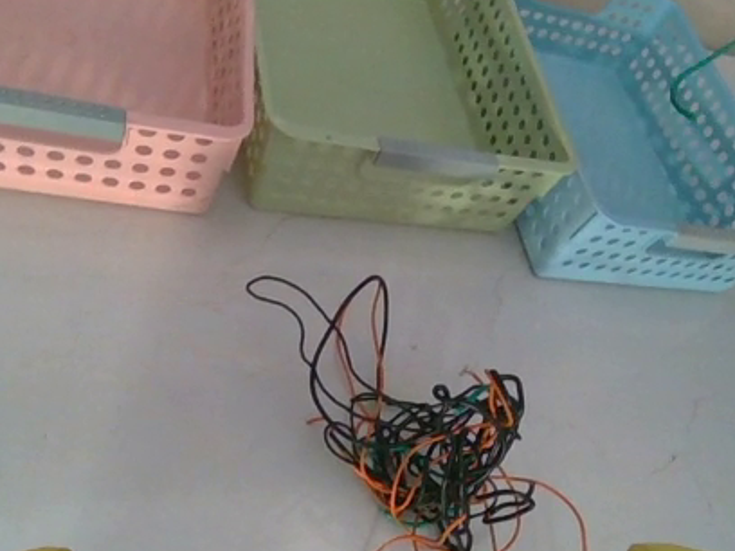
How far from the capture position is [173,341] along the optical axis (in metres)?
0.380

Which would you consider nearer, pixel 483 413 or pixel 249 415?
pixel 483 413

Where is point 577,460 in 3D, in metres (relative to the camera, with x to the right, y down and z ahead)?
(0.131, 0.115, 0.440)

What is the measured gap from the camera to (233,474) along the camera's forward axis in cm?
35.0

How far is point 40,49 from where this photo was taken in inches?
17.92

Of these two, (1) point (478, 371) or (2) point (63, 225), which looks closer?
(2) point (63, 225)

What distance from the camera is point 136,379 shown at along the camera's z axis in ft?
1.180

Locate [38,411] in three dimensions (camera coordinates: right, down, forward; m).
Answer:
(-0.159, 0.066, 0.331)

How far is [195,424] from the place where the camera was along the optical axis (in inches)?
14.09

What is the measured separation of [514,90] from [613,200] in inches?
5.60

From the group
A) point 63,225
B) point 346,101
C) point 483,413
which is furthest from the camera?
point 346,101

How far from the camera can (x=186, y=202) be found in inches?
16.47

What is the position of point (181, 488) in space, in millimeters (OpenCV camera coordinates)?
(-91, 104, 336)

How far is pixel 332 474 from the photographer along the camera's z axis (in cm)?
37.1

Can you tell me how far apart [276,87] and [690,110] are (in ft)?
1.221

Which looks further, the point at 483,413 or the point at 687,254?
the point at 687,254

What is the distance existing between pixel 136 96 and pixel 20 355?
0.198m

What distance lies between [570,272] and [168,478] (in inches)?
12.55

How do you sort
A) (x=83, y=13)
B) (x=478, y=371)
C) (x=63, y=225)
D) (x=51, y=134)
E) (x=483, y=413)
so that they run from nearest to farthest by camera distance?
(x=483, y=413) → (x=51, y=134) → (x=63, y=225) → (x=478, y=371) → (x=83, y=13)

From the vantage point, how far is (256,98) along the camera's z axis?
0.408 metres

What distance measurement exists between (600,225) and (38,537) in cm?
36.7

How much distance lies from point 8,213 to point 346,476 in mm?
235

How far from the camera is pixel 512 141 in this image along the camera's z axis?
526 mm
